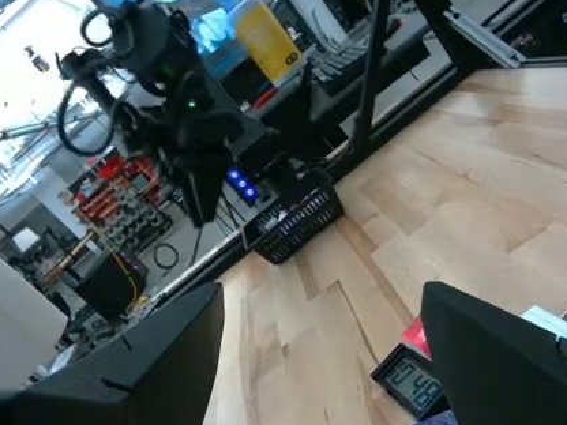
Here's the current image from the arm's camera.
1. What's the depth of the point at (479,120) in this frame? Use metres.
0.565
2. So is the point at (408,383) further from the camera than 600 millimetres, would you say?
no
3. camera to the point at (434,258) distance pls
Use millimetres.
402
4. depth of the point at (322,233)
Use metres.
0.622
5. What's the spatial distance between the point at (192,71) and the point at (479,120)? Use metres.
0.360
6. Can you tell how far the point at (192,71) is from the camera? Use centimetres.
48.8
